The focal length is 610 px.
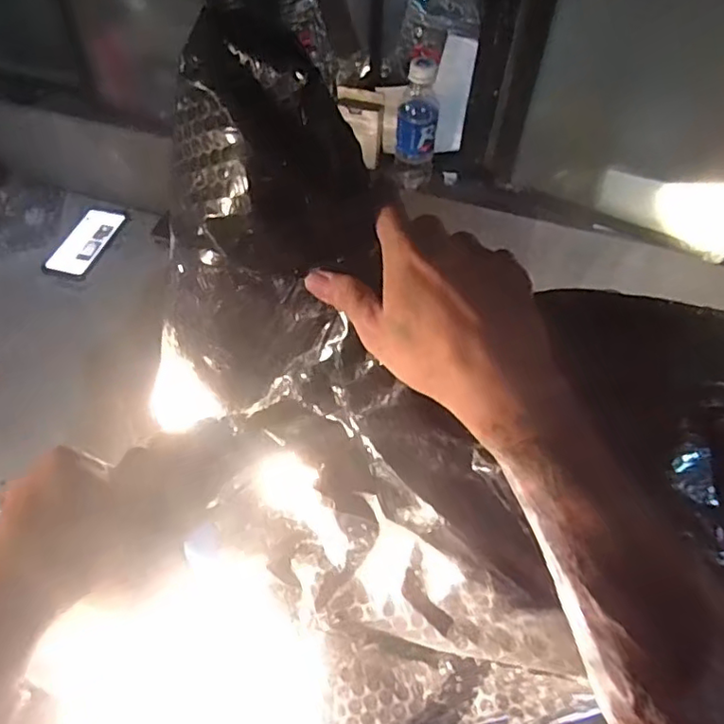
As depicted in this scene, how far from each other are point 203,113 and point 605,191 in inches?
21.36

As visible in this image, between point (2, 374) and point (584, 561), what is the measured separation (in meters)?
0.80

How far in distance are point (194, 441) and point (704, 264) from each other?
2.073 feet

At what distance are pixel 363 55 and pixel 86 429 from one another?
63.6 cm

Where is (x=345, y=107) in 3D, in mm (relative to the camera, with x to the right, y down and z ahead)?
(-21, -337, 776)

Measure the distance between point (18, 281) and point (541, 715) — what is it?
87.4 cm

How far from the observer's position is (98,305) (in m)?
0.92

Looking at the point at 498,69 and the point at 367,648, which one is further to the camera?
the point at 498,69

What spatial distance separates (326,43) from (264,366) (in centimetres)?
58.8

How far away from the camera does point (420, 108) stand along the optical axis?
72.5cm

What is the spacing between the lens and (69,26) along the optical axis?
0.82m

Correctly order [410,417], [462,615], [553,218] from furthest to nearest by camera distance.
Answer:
[553,218]
[462,615]
[410,417]

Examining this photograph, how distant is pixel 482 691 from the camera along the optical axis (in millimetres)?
460

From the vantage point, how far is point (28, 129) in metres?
0.98

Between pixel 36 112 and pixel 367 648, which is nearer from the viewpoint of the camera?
pixel 367 648

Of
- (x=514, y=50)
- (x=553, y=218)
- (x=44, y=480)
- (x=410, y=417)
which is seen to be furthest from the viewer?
(x=553, y=218)

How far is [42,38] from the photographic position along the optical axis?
0.88m

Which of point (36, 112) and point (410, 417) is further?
point (36, 112)

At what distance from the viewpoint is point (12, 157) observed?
1.04 meters

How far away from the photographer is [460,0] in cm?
71.4

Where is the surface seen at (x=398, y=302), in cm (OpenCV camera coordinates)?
(1.9, -3.1, 31.5)

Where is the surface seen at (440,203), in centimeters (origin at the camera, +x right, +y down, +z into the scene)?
(10.5, -21.4, 81.5)

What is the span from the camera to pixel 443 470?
1.253ft
